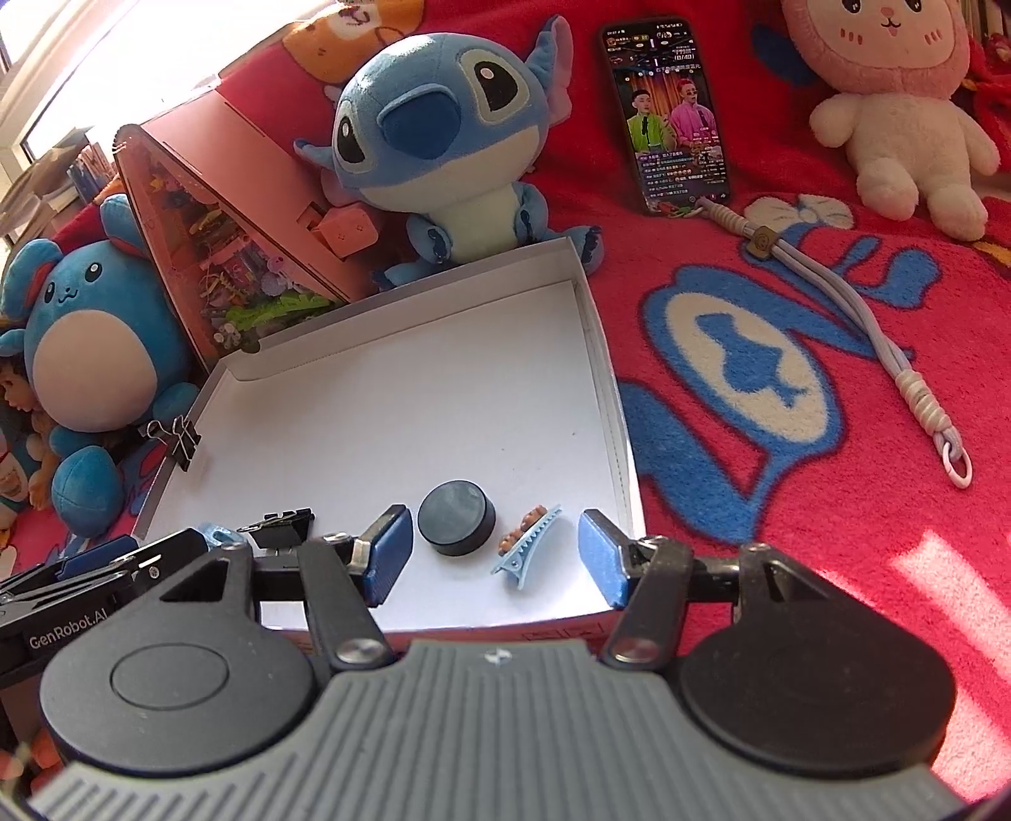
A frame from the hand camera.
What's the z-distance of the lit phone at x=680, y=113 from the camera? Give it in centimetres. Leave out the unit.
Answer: 29.5
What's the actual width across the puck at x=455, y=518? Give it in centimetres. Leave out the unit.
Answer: 3.2
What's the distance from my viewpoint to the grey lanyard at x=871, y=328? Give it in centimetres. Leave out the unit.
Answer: 18.0
